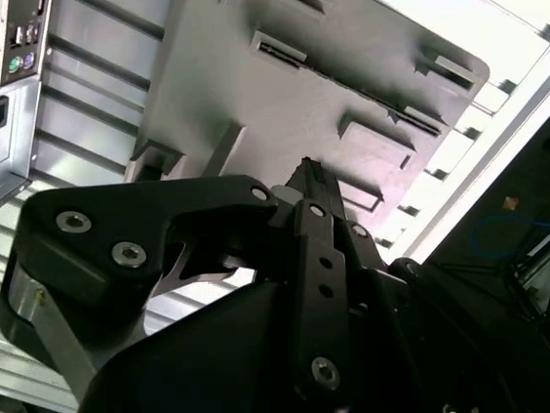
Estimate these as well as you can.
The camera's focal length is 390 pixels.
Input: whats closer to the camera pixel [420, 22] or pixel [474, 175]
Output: Pixel [420, 22] is the nearer one.
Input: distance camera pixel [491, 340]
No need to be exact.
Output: Looks like 105 mm.
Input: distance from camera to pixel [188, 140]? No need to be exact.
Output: That's 307 mm.
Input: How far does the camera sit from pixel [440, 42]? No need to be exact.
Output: Its depth is about 257 mm.
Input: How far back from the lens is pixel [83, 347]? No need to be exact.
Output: Somewhere near 69 mm.
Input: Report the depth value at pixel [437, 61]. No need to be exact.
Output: The depth is 240 mm.
